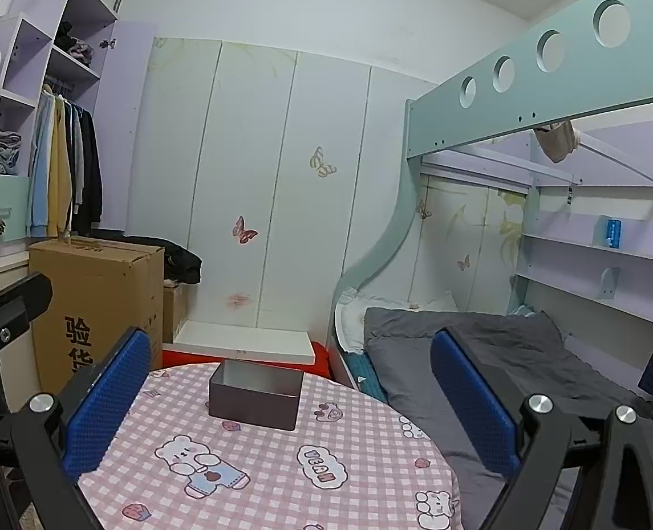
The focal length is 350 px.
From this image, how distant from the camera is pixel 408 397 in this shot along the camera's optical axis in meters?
1.069

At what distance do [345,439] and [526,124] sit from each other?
89.0 cm

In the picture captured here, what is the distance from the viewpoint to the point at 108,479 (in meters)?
0.312

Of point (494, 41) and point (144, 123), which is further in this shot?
point (494, 41)

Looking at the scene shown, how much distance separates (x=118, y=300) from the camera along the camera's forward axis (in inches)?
37.86

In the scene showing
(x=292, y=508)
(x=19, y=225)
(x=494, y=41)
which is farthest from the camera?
(x=494, y=41)

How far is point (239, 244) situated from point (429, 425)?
3.990ft

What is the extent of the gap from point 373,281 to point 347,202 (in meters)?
0.434

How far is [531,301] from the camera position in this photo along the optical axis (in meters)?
1.933

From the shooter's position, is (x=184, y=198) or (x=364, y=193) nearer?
(x=184, y=198)

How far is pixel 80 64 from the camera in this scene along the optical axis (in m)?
1.116

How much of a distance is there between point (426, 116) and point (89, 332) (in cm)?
163.1

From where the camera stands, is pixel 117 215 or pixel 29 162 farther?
pixel 117 215

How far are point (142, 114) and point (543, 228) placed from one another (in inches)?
91.42

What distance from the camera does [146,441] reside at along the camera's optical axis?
16.11 inches

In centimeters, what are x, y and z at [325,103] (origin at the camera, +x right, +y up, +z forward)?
(1.0, 80.9, 164.9)

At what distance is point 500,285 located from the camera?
1.986 metres

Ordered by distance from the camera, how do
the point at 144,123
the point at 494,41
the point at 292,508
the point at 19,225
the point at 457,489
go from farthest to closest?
the point at 494,41, the point at 144,123, the point at 19,225, the point at 457,489, the point at 292,508

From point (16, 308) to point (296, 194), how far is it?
1656 millimetres

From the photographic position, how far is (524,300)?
199.7cm

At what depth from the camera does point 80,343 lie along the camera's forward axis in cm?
96.6

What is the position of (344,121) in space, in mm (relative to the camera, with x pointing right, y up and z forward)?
(100, 718, 1680)

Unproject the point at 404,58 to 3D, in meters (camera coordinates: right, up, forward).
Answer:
(0.465, 1.128, 1.691)
